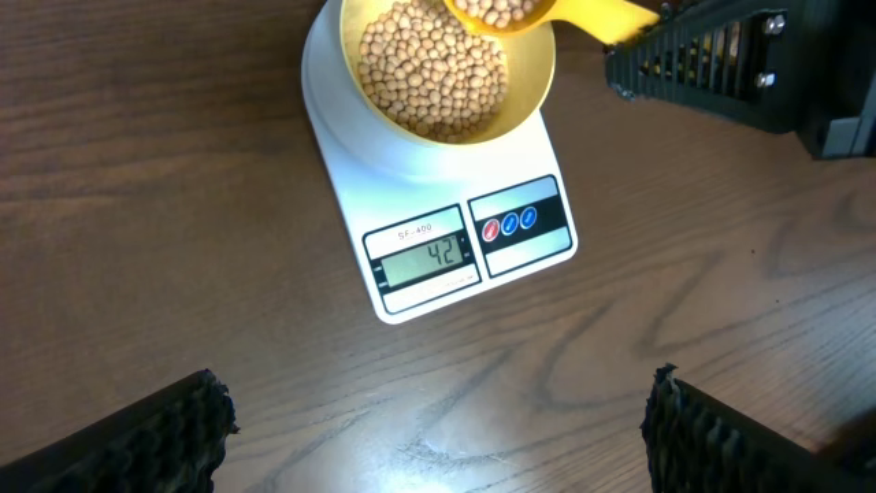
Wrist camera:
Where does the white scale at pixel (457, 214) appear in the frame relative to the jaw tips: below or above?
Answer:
above
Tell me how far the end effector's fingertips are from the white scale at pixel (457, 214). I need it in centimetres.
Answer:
approximately 20.6 cm
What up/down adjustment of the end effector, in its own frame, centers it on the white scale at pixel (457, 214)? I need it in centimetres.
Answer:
down by 3.8 cm
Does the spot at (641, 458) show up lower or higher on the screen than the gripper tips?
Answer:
lower
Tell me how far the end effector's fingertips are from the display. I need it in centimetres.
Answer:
approximately 19.8 cm
